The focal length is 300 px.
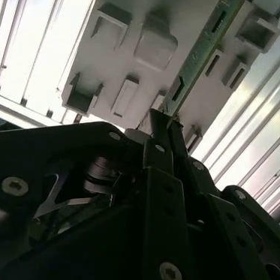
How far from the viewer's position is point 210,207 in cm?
9.5

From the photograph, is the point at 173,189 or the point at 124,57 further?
the point at 124,57

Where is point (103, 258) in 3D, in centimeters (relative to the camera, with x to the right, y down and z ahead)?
(-0.8, 2.7, 6.7)

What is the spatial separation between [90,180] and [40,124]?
0.367 meters

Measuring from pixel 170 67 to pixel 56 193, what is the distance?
0.317 meters

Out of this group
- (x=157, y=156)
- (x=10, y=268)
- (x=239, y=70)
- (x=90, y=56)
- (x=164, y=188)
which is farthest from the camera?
(x=90, y=56)

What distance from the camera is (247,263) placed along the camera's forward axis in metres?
0.074

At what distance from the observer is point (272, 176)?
47.7 cm

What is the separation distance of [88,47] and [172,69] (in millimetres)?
111

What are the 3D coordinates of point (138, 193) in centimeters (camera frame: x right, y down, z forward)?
(0.0, 1.7, 9.3)

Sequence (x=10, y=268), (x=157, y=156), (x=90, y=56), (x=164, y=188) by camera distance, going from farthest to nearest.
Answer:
1. (x=90, y=56)
2. (x=157, y=156)
3. (x=164, y=188)
4. (x=10, y=268)

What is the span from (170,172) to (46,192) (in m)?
0.043

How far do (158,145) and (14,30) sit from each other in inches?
13.48

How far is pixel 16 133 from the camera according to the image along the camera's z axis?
3.57 inches

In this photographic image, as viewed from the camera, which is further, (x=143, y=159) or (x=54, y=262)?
(x=143, y=159)

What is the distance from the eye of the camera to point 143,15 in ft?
1.177

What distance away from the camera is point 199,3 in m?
0.350

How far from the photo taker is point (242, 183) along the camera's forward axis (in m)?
0.488

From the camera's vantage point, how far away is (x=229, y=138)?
1.464 feet

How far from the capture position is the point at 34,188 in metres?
0.074

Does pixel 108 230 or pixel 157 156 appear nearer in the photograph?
pixel 108 230

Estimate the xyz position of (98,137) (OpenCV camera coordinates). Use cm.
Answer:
(-1.5, -0.1, 10.8)
